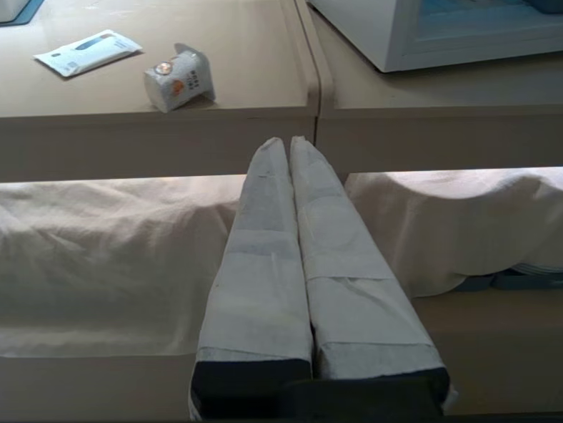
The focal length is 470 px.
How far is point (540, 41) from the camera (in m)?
0.599
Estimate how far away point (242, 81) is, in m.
0.593
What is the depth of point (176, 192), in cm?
85.5
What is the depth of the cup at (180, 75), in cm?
51.8
